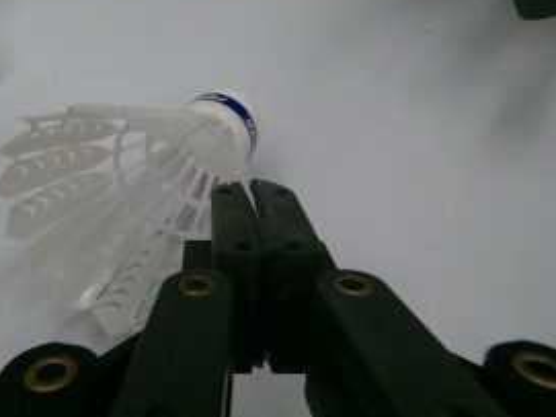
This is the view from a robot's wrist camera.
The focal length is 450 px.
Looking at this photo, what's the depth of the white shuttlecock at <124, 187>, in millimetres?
141 millimeters.
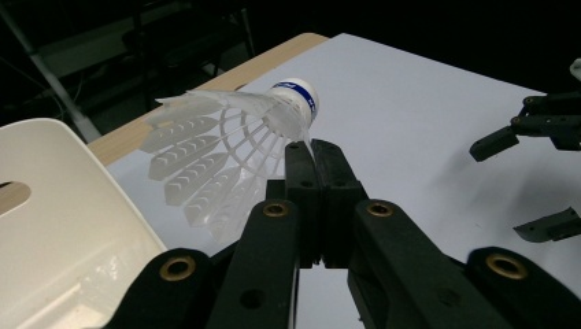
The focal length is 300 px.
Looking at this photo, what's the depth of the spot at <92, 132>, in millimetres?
1441 millimeters.
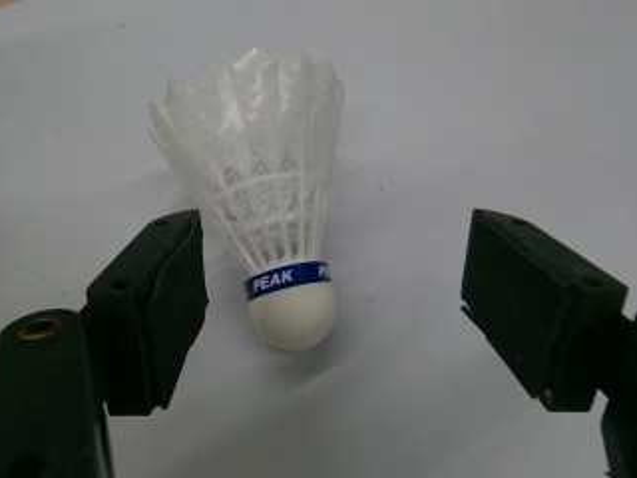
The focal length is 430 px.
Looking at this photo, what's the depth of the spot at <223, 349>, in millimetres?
135 millimeters.
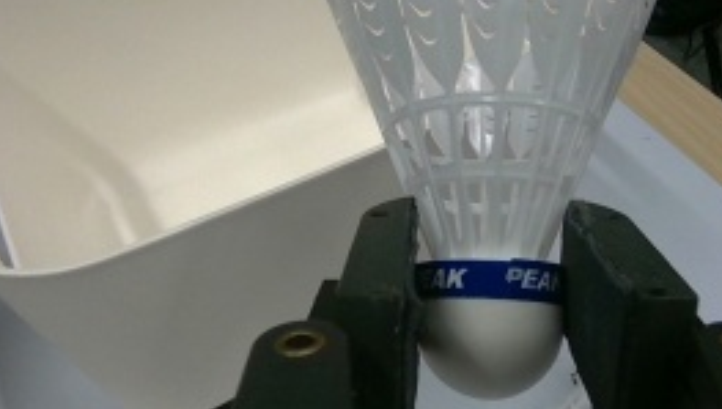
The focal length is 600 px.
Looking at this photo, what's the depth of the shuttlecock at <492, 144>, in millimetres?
83 millimeters.
